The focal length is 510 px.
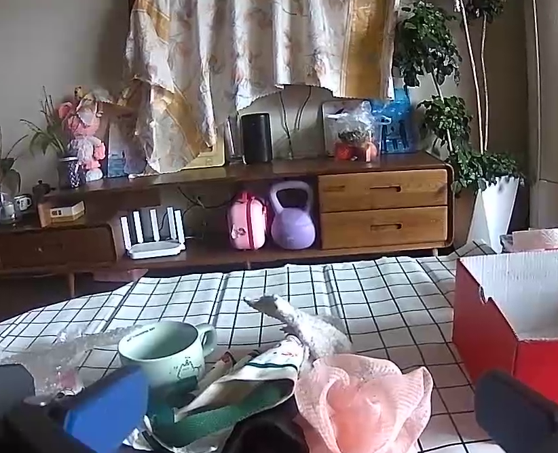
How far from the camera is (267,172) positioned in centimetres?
198.0

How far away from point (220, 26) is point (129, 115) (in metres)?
0.55

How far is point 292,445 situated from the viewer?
0.35 m

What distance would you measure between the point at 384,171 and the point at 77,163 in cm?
128.5

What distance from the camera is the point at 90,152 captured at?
2.13 meters

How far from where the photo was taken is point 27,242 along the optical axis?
6.515 feet

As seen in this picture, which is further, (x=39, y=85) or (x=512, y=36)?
(x=39, y=85)

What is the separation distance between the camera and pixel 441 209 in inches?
73.89

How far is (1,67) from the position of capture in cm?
213.0

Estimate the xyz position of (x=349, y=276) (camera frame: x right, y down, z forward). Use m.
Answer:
(0.113, 0.080, 0.810)

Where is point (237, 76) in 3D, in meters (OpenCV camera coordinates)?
(-0.171, -0.597, 1.956)

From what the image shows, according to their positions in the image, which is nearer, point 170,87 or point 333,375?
point 333,375

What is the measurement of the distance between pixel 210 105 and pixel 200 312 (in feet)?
4.72

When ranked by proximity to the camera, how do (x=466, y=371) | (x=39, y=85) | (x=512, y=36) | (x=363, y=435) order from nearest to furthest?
(x=363, y=435), (x=466, y=371), (x=512, y=36), (x=39, y=85)

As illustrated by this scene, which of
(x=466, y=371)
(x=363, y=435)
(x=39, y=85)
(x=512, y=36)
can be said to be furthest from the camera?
(x=39, y=85)

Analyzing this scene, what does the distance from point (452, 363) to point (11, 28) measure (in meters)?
2.44

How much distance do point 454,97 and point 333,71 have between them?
0.50m

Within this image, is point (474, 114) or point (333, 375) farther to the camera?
point (474, 114)

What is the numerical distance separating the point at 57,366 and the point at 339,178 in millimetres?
1436

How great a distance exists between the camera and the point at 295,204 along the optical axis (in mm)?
1973

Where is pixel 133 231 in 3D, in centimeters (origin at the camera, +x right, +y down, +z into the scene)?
(-62.2, 1.7, 210.0)

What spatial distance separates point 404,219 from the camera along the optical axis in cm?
189.1

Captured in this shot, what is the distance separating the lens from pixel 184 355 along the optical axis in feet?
1.53
